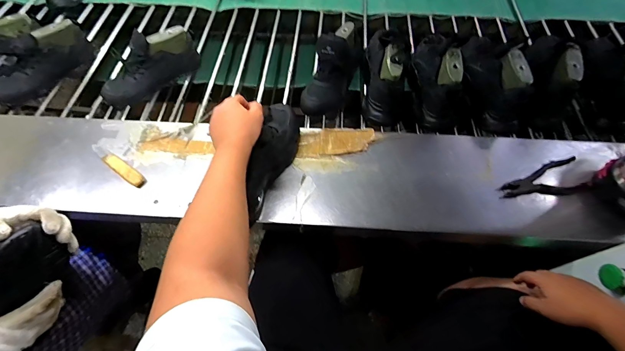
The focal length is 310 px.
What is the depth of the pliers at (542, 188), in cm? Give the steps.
Edges: (498, 189), (590, 185)
Actual size across the view ~ 19.1 cm
Size in the image = sqrt((590 - 498)**2 + (189 - 185)**2) = 92 px
Depth = focal length * actual size / size in the image = 310 * 19.1 / 92 = 64.4 cm
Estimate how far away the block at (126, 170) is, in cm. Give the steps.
Edges: (104, 155), (144, 184)
Actual size across the view ~ 10.6 cm
Size in the image = sqrt((144 - 104)**2 + (184 - 155)**2) = 49 px
Depth = focal length * actual size / size in the image = 310 * 10.6 / 49 = 67.1 cm
